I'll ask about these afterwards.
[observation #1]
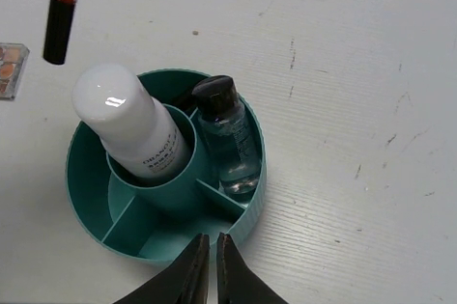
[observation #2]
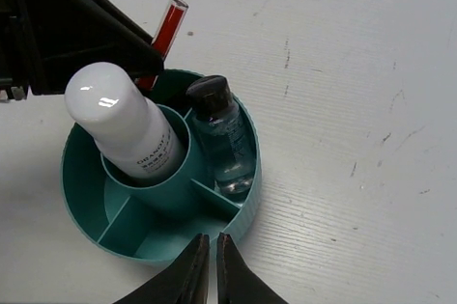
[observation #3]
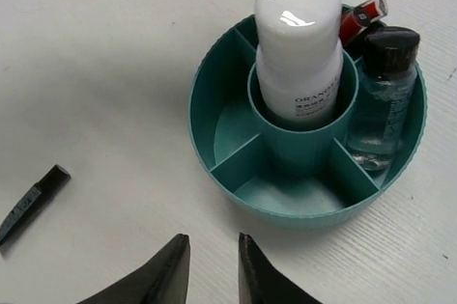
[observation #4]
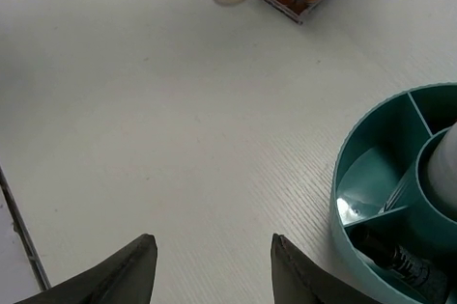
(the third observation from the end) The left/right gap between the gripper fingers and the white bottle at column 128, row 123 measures 4.7 cm left.
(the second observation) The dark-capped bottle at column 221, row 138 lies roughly 14.0 cm from the fingertips.
